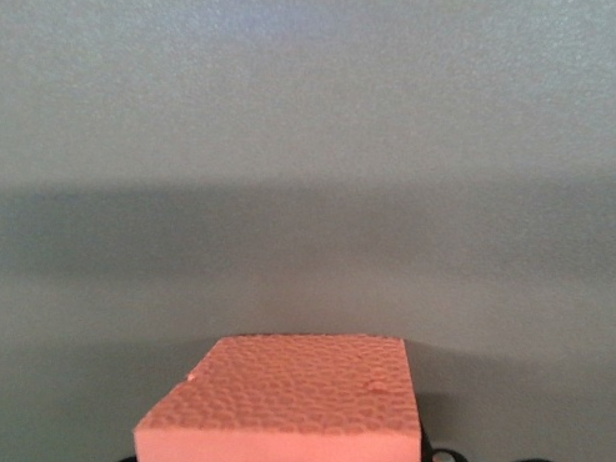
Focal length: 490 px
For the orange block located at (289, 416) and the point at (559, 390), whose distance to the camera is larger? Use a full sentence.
Of the orange block located at (289, 416) and the point at (559, 390), the more distant from the viewpoint is the point at (559, 390).
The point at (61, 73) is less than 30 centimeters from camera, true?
Yes.
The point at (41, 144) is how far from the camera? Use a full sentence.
In this image, the depth of the point at (41, 144) is roughly 0.158 meters.
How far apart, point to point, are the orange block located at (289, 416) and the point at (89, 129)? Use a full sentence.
The orange block located at (289, 416) and the point at (89, 129) sit about 0.107 meters from each other.
